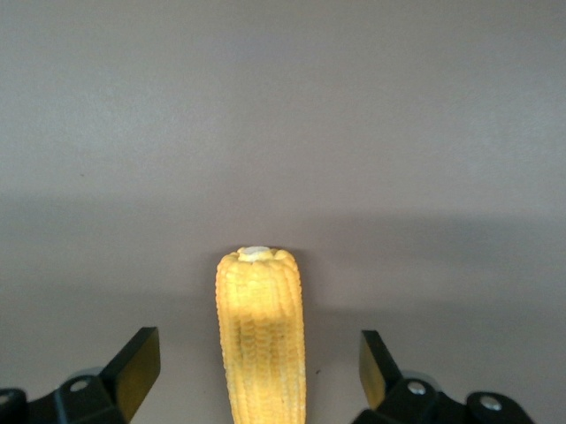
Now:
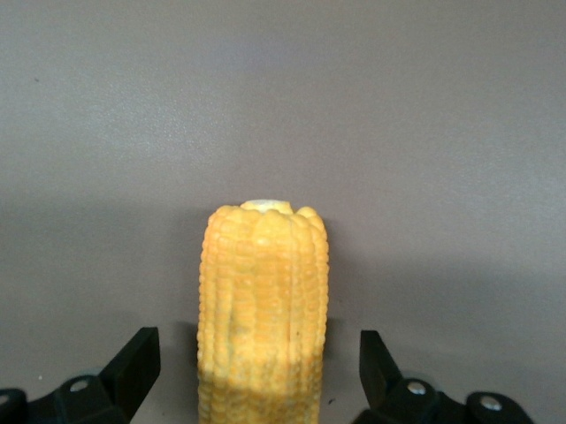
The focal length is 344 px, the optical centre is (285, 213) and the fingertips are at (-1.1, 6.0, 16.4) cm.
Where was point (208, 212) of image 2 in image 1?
[216, 255]
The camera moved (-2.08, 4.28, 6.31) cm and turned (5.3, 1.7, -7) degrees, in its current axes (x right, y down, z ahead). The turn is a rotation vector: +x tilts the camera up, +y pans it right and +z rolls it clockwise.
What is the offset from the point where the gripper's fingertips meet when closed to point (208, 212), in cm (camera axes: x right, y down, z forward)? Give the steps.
Match in image 1: (216, 255)
Lens distortion: small
Without the rotation = (216, 255) rotated by (-5.3, -1.7, 7) degrees = (198, 278)
Parallax in y = 278 - 212 = 66 px
Pixels from centre = 278 - 213 = 65 px
Depth = (focal length · move down - pixels from centre · move ahead) / parallax = (344 · 4.28 - 65 · 6.31) / 66 = (1472.32 - 410.15) / 66 = 1062.17 / 66 = 16.1 cm
Right of the camera = (x - centre x) · depth / focal length = (208 - 285) · 16.1 / 344 = -3.6 cm
Down from the camera = (y - centre y) · depth / focal length = (212 - 213) · 16.1 / 344 = 0.0 cm
Offset = (right, down, depth) - fingertips = (-3.6, 0.0, 16.1) - (-1.1, 6.0, 16.4) = (-2.5, -6.0, -0.3) cm
Between the fingers? no
